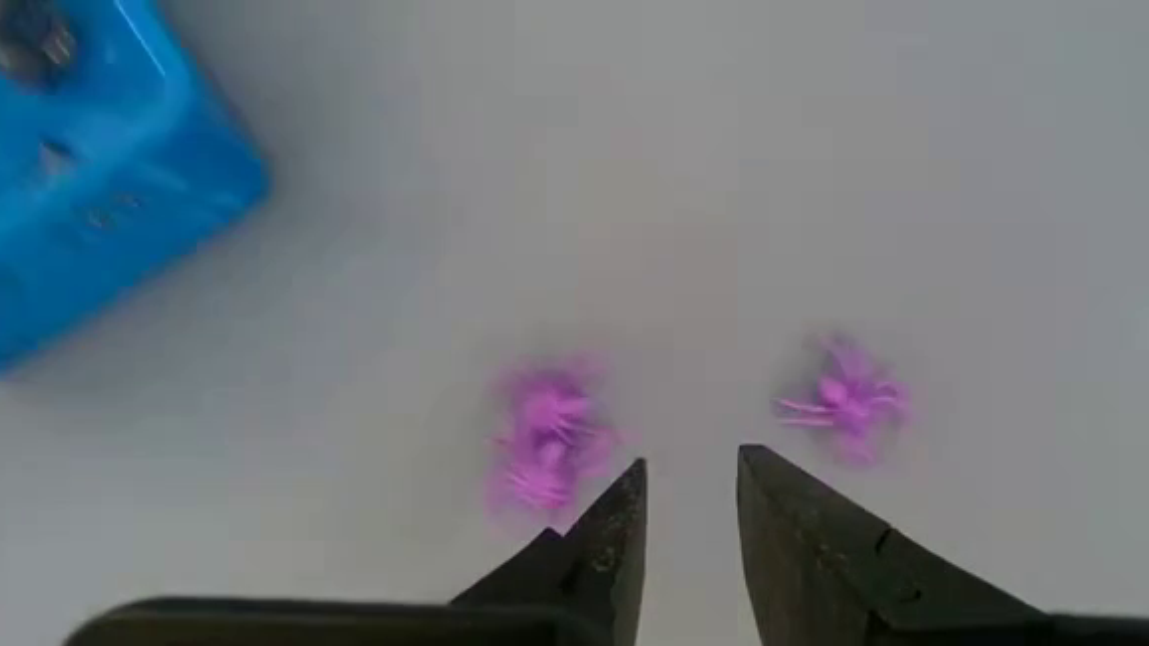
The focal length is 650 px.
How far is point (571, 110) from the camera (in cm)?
16.4
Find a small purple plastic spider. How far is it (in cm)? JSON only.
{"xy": [863, 404], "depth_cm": 16.0}
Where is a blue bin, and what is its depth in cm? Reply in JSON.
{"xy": [118, 161], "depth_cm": 10.6}
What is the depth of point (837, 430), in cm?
16.0
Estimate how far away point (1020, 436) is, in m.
0.16
